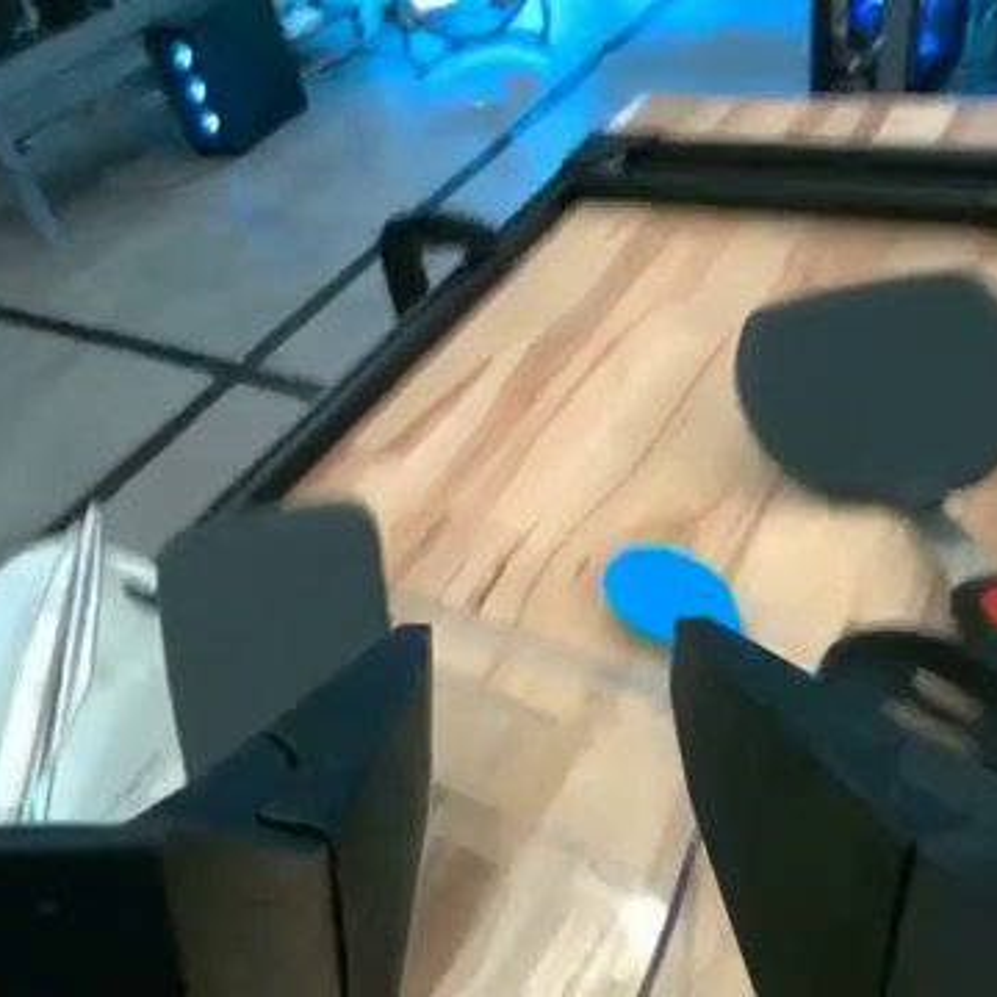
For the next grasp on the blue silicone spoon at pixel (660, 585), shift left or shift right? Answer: right
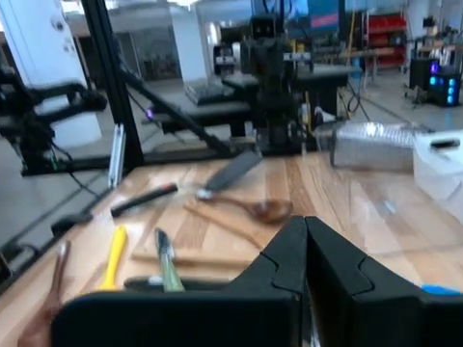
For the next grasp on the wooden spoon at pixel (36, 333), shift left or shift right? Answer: left
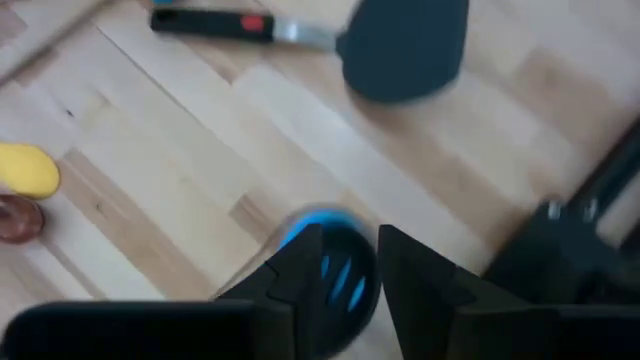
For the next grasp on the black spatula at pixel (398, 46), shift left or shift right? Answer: right
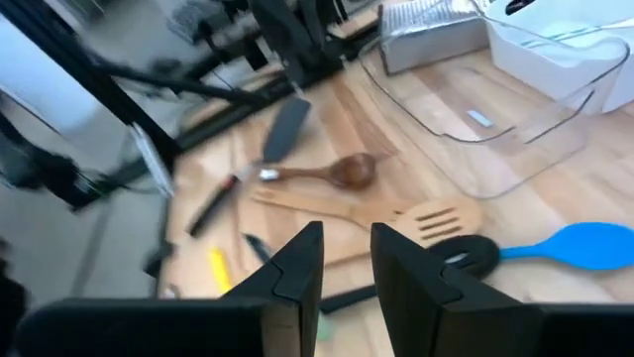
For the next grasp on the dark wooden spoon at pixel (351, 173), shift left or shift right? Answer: right
